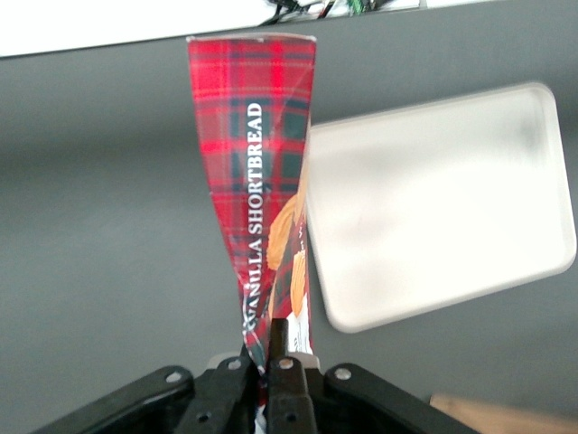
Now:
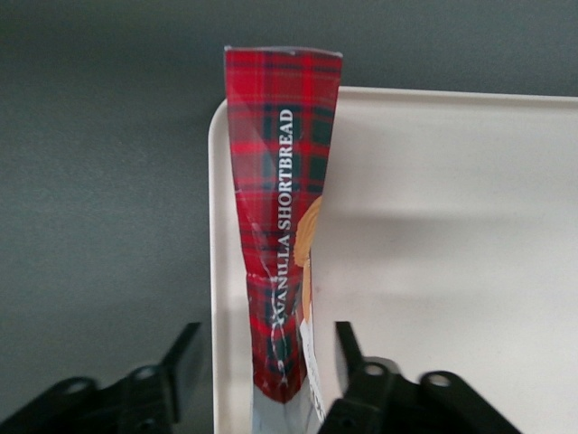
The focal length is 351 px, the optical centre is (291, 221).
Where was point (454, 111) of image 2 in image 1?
[407, 114]
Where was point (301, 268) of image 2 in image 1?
moved
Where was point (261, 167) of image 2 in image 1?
moved
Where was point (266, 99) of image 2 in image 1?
moved
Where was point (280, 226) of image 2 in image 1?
moved
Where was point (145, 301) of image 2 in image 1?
hidden
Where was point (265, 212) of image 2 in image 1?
moved
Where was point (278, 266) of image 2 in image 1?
moved
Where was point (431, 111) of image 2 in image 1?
[396, 117]
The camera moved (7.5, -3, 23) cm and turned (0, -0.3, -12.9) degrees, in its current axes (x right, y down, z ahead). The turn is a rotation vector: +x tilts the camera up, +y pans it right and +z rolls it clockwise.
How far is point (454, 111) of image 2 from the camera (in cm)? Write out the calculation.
Match in image 1: (407, 114)
Lens distortion: small
With the camera's turn undone = (407, 114) rotated by (0, 0.3, 12.9) degrees = (430, 143)
Parallax in y = 143 - 111 = 32 px
Pixels from centre = 143 - 221 = -78 px
Depth = (focal length × move down - pixels from centre × move ahead) / parallax = (351 × (-3) - (-78) × 23) / 32 = (-1053 - (-1794)) / 32 = 741 / 32 = 23.2 cm
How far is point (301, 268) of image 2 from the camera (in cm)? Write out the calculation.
Match in image 1: it moved, so can't triangulate
Depth by eye ≈ 12.2 cm
